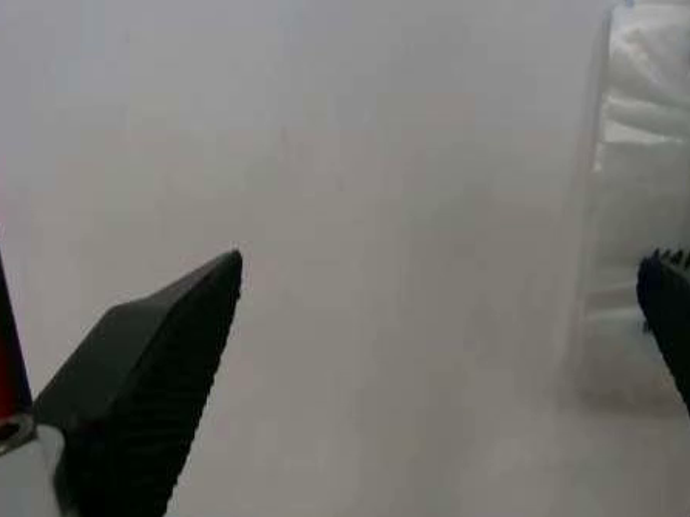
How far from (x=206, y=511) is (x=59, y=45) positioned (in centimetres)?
42.6

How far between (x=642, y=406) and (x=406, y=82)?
1.176ft

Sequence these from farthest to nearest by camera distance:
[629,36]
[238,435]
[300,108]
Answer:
[238,435], [300,108], [629,36]

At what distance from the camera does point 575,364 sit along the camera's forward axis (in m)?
0.488

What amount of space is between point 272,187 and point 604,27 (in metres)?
0.336

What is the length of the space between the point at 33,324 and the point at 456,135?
1.666ft

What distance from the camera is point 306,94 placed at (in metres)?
0.495

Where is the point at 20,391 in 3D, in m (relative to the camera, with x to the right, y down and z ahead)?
(-0.395, 0.123, 0.657)

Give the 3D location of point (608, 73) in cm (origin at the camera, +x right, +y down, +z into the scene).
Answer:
(23.3, -12.3, 42.1)

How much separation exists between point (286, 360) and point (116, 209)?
0.711ft

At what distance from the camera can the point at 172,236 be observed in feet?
1.830

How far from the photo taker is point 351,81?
1.588ft

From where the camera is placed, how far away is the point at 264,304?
1.833ft

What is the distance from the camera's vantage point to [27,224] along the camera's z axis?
1.918 feet

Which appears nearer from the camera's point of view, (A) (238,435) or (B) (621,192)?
(B) (621,192)

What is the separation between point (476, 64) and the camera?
0.459 m

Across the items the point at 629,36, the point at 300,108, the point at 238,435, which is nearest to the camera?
the point at 629,36

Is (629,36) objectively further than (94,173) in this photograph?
No

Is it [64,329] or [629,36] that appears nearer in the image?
[629,36]

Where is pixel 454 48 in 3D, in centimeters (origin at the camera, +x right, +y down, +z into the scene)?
(10.3, -14.6, 46.0)

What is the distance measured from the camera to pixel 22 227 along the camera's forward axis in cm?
58.6

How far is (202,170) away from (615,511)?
1.776ft

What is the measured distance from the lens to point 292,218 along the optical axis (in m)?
0.529
